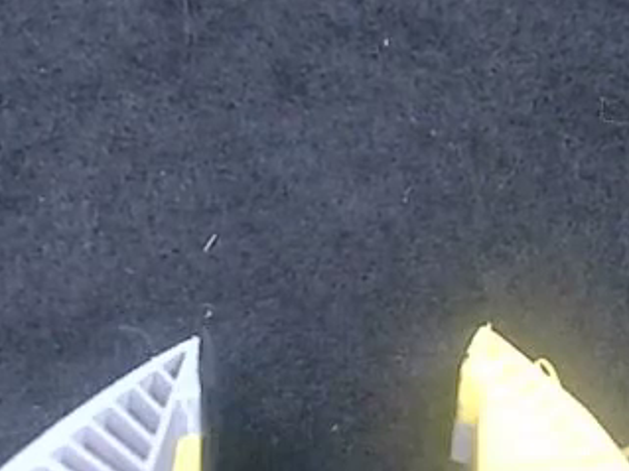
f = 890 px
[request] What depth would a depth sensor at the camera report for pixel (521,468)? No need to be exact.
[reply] 4 inches
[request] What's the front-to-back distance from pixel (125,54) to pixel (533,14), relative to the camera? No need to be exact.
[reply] 1 inch
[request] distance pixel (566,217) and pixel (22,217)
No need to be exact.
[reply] 4 inches
